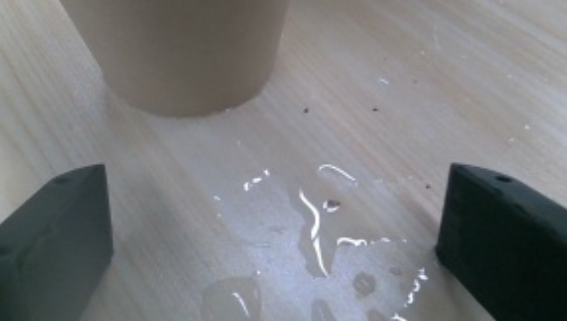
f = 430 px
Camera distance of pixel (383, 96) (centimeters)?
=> 12.8 cm
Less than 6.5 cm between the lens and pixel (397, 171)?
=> no
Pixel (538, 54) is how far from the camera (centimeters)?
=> 14.1 cm
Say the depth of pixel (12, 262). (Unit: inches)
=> 2.0 in
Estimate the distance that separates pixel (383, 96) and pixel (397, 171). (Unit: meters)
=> 0.025 m
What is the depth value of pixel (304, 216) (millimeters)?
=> 107 mm
